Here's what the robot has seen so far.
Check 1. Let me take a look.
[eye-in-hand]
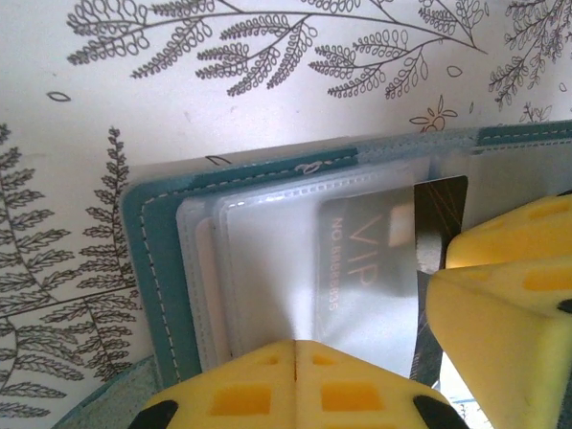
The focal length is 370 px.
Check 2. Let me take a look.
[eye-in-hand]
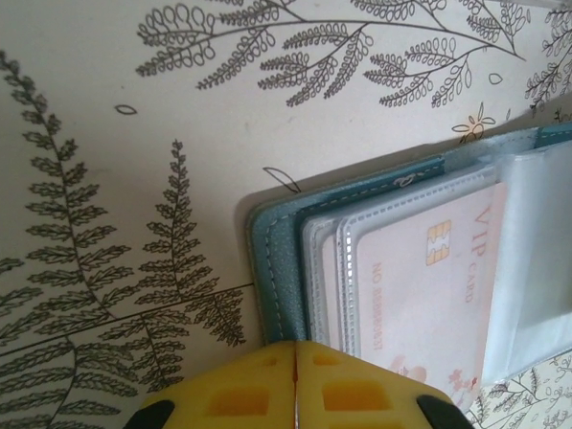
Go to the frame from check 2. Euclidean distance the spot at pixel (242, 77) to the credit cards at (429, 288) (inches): 2.9
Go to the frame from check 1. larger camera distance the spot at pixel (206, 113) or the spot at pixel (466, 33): spot at pixel (466, 33)
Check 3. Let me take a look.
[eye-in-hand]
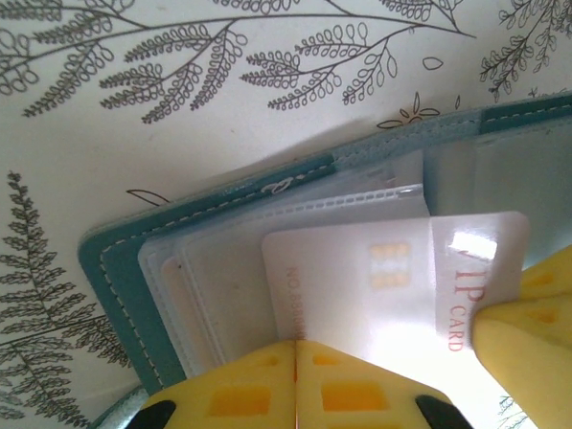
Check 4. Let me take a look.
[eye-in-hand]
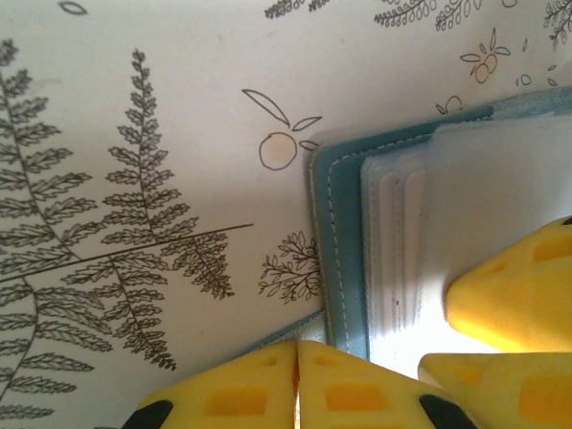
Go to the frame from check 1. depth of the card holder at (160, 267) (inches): 3.0
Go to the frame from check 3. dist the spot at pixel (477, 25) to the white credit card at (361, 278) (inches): 2.8
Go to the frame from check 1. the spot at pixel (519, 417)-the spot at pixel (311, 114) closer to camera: spot at pixel (519, 417)
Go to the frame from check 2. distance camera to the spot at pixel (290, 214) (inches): 3.2
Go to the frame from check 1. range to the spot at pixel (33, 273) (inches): 2.8
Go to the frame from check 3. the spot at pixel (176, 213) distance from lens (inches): 3.0
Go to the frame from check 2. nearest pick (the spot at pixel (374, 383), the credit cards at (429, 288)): spot at pixel (374, 383)
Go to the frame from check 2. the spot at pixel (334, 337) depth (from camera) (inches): 3.7
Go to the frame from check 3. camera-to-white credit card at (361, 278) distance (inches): 3.6
